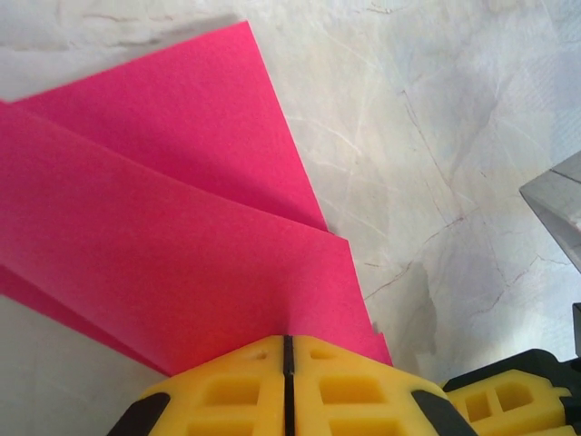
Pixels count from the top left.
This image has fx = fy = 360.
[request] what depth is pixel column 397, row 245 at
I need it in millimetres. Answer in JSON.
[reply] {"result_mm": 119}
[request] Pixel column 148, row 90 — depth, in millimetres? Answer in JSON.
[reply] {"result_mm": 68}
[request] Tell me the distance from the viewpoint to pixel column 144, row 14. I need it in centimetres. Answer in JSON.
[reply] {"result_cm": 6.8}
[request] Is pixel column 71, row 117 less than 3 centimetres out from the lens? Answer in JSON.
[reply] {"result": false}
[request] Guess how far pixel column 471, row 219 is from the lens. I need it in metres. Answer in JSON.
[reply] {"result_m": 0.145}
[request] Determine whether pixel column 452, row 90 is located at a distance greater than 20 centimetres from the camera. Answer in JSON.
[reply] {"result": false}
